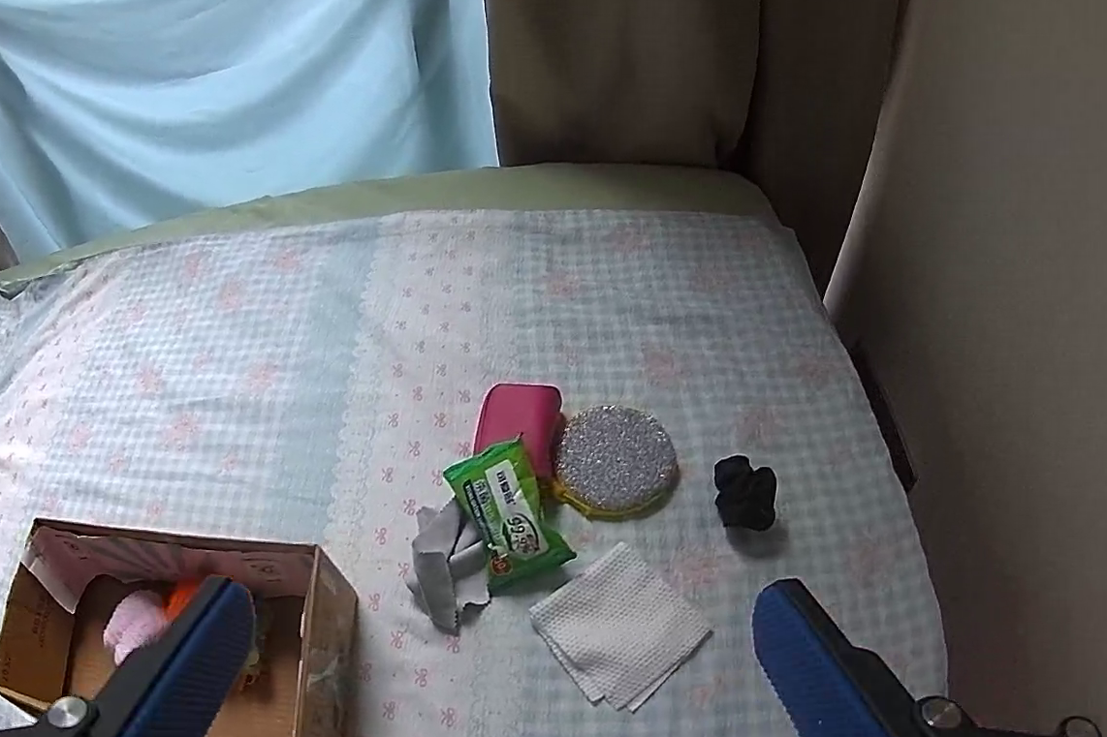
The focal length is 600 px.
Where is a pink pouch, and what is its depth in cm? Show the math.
Location: (517, 417)
Endpoints: (476, 425), (558, 443)
Size in pixels = √((558 − 476)² + (443 − 425)²) = 84 px
Real size ≈ 7.6 cm
Distance = focal length × real size ÷ size in pixels = 600 × 7.6 ÷ 84 = 54.3 cm
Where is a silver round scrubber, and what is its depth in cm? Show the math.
Location: (616, 466)
Endpoints: (554, 462), (679, 462)
Size in pixels = 679 − 554 = 125 px
Real size ≈ 11.1 cm
Distance = focal length × real size ÷ size in pixels = 600 × 11.1 ÷ 125 = 53.3 cm
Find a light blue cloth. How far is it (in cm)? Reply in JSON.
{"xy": [206, 74], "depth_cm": 87.8}
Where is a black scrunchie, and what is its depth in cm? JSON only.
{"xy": [748, 492], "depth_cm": 45.4}
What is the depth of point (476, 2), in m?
0.82
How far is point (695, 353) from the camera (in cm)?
59.7
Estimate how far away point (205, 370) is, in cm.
66.2
